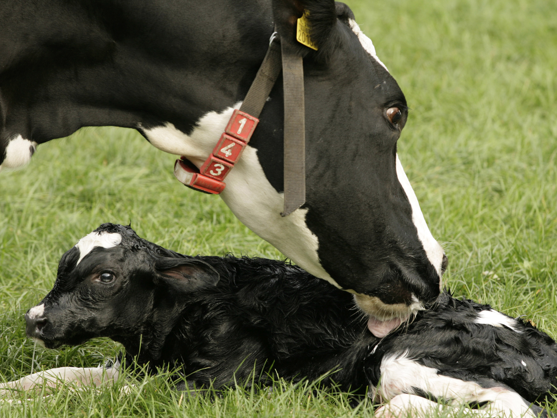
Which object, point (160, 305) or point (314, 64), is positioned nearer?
point (314, 64)

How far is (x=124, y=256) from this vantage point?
687 centimetres

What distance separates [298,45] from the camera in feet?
17.1

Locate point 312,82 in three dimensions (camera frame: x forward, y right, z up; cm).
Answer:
(546, 12, 45)

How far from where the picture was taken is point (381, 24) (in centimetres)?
1841

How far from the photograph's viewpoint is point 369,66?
5.60m

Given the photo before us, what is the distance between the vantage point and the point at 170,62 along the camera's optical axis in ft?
18.2

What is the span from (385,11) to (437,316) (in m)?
12.7

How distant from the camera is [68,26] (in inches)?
221

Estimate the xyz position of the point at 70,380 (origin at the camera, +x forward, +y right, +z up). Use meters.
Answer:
(7.18, -0.97, -0.80)

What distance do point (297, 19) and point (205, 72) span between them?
52 centimetres

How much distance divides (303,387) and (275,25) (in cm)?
234

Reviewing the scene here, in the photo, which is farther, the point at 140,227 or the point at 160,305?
the point at 140,227

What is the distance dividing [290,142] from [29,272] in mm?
4177

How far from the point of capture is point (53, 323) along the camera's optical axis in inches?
259

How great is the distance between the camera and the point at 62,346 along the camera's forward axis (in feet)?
22.9

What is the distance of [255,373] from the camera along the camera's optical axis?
7054mm

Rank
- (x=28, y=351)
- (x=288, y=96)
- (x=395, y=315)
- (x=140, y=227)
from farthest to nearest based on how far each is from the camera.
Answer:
(x=140, y=227)
(x=28, y=351)
(x=395, y=315)
(x=288, y=96)

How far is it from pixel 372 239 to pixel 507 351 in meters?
1.01

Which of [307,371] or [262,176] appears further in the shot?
[307,371]

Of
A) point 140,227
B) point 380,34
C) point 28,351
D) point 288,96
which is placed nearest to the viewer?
point 288,96

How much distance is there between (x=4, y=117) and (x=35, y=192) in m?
5.88

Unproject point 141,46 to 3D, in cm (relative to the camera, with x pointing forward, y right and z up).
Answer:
(559, -50, 59)
